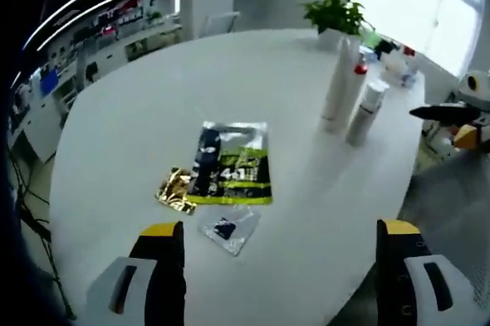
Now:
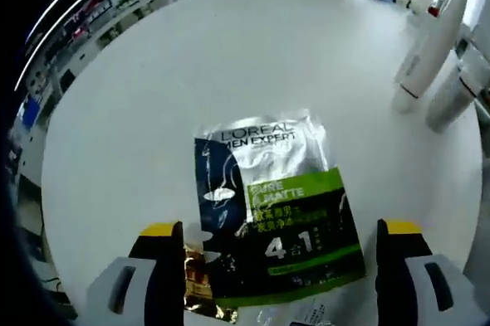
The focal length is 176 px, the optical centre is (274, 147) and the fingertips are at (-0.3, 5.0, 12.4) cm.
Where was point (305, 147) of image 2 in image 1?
[255, 137]
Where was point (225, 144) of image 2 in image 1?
[217, 131]
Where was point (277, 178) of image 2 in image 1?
[237, 147]
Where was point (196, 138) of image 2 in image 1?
[203, 126]
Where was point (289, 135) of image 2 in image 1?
[249, 131]
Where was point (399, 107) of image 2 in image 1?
[322, 127]
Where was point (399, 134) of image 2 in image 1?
[316, 141]
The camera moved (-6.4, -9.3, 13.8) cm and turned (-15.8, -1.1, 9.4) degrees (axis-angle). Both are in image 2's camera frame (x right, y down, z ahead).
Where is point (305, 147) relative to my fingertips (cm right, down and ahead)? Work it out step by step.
In image 1: (255, 137)
Lens distortion: small
Without the rotation = (255, 137) rotated by (15.8, 1.1, -9.4) degrees = (252, 90)
Disparity in y = 90 − 147 = -57 px
Pixels from centre = 90 − 147 = -57 px
Depth = (focal length × move down − pixels from centre × move ahead) ÷ disparity = (176 × (-9.3) − (-57) × 13.8) ÷ (-57) = (-1636.8 − (-786.6)) ÷ (-57) = -850.2 ÷ (-57) = 14.9 cm
Right of the camera = (x − centre x) × depth ÷ focal length = (305 − 274) × 14.9 ÷ 176 = 2.6 cm
Down from the camera = (y − centre y) × depth ÷ focal length = (147 − 147) × 14.9 ÷ 176 = 0.0 cm
Offset = (right, down, depth) − fingertips = (2.6, 0.0, 14.9) − (-0.3, 5.0, 12.4) = (2.9, -5.0, 2.5) cm
Between the fingers? no
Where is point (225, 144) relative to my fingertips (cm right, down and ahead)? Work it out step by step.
In image 1: (217, 131)
Lens distortion: small
Without the rotation = (217, 131) rotated by (15.8, 1.1, -9.4) degrees = (211, 90)
Disparity in y = 90 − 144 = -54 px
Pixels from centre = 90 − 147 = -57 px
Depth = (focal length × move down − pixels from centre × move ahead) ÷ disparity = (176 × (-9.3) − (-57) × 13.8) ÷ (-54) = (-1636.8 − (-786.6)) ÷ (-54) = -850.2 ÷ (-54) = 15.7 cm
Right of the camera = (x − centre x) × depth ÷ focal length = (225 − 274) × 15.7 ÷ 176 = -4.4 cm
Down from the camera = (y − centre y) × depth ÷ focal length = (144 − 147) × 15.7 ÷ 176 = -0.3 cm
Offset = (right, down, depth) − fingertips = (-4.4, -0.3, 15.7) − (-0.3, 5.0, 12.4) = (-4.1, -5.3, 3.3) cm
Between the fingers? no
